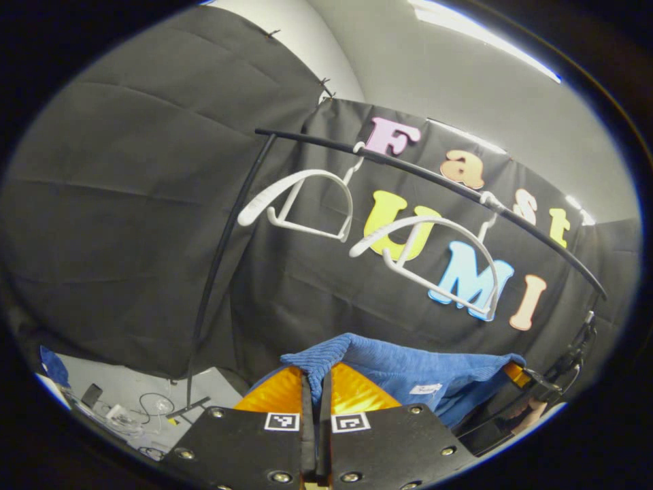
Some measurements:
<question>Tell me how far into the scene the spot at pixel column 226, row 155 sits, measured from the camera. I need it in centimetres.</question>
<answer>77 centimetres</answer>
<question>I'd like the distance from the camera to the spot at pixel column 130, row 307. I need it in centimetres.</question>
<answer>58 centimetres</answer>
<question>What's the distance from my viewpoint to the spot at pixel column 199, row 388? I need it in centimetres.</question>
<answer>91 centimetres</answer>
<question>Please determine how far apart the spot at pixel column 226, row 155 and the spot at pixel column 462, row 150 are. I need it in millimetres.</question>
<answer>1150 millimetres</answer>
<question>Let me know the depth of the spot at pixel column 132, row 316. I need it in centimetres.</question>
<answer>59 centimetres</answer>
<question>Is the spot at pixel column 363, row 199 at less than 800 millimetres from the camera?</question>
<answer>no</answer>
